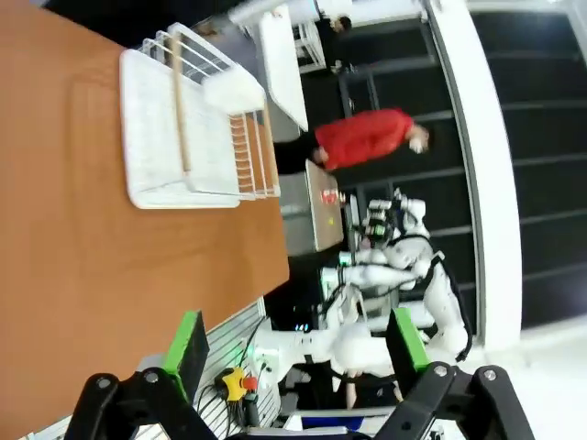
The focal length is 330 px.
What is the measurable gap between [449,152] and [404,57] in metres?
1.720

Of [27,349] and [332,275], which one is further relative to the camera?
[332,275]

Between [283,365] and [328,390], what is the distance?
144.6 cm

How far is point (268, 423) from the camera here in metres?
1.103

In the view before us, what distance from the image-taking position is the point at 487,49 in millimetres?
3840

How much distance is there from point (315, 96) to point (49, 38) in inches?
211.25

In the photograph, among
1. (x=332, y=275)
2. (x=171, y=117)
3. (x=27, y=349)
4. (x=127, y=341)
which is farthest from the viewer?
(x=332, y=275)

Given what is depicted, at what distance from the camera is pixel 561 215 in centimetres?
362.3

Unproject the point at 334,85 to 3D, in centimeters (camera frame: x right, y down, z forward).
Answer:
(68.3, -230.4, 516.0)

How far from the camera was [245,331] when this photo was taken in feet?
3.444

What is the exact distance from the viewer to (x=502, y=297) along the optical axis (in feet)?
13.053

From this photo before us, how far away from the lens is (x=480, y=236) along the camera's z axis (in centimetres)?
417.7

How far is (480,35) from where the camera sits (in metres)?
3.855

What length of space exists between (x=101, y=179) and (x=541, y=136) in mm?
5125

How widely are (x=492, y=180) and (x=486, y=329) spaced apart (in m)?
2.120

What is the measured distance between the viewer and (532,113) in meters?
3.686

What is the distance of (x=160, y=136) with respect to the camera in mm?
608

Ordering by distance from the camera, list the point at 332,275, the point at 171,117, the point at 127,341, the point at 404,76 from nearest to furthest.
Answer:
the point at 127,341 < the point at 171,117 < the point at 332,275 < the point at 404,76

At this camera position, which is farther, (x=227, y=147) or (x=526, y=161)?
(x=526, y=161)

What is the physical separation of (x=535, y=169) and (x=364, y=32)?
3464 millimetres

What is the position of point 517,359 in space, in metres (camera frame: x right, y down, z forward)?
(3.073, 1.845, 3.556)

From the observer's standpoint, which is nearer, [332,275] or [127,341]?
[127,341]

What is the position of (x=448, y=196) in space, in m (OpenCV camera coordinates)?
(2.270, -0.415, 4.513)
